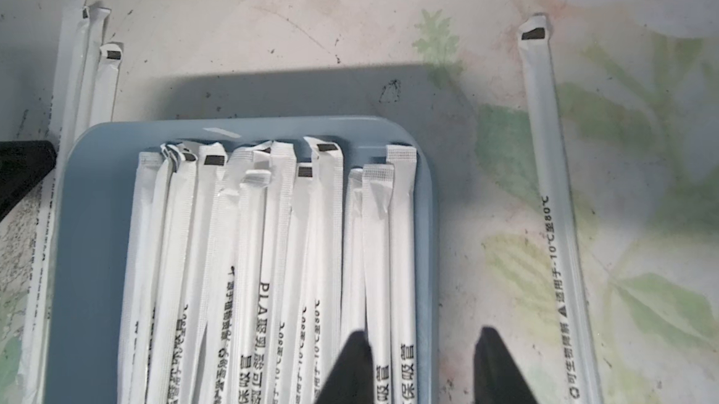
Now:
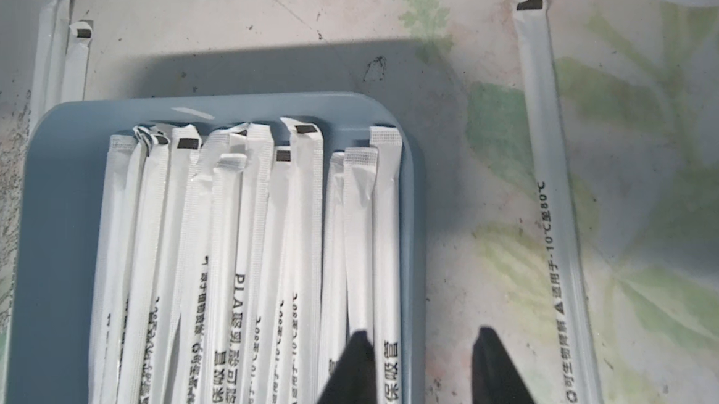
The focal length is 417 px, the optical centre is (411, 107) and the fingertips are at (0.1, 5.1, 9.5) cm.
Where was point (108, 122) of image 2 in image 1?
[139, 140]
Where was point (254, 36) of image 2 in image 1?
[275, 60]
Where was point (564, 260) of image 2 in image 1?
[566, 268]
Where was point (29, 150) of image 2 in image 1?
[65, 168]
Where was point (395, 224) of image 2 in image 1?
[410, 235]
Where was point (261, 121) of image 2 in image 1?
[285, 139]
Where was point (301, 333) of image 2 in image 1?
[323, 338]
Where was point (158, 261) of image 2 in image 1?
[185, 271]
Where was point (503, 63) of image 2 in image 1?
[509, 87]
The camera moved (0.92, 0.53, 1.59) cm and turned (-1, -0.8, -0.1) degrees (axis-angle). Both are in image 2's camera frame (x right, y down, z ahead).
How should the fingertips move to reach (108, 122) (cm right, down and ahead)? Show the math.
In image 1: (139, 140)
Lens distortion: small
Without the rotation = (139, 140) rotated by (1, 0.8, 0.1) degrees = (147, 132)
Disparity in x = 147 − 108 = 39 px
Pixels from centre = 147 − 411 = -264 px
Depth = (focal length × move right − pixels from centre × move ahead) / disparity = (417 × 0.92 − (-264) × 1.59) / 39 = (383.64 − (-419.76)) / 39 = 803.4 / 39 = 20.6 cm
Right of the camera = (x − centre x) × depth / focal length = (108 − 411) × 20.6 / 417 = -15.0 cm
Down from the camera = (y − centre y) × depth / focal length = (122 − 107) × 20.6 / 417 = 0.7 cm
Offset = (right, down, depth) − fingertips = (-15.0, 0.7, 20.6) − (0.1, 5.1, 9.5) = (-15.1, -4.4, 11.1) cm
Between the fingers? no
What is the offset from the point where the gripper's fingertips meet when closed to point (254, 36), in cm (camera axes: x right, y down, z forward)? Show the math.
In image 1: (275, 60)
Lens distortion: small
Without the rotation = (275, 60) rotated by (1, 0.8, 0.1) degrees = (281, 53)
Disparity in x = 281 − 254 = 27 px
Pixels from centre = 281 − 411 = -130 px
Depth = (focal length × move right − pixels from centre × move ahead) / disparity = (417 × 0.92 − (-130) × 1.59) / 27 = (383.64 − (-206.7)) / 27 = 590.34 / 27 = 21.9 cm
Right of the camera ≈ -8.3 cm
Down from the camera ≈ -3.5 cm
Offset = (right, down, depth) − fingertips = (-8.3, -3.5, 21.9) − (0.1, 5.1, 9.5) = (-8.4, -8.6, 12.4) cm
Between the fingers? no
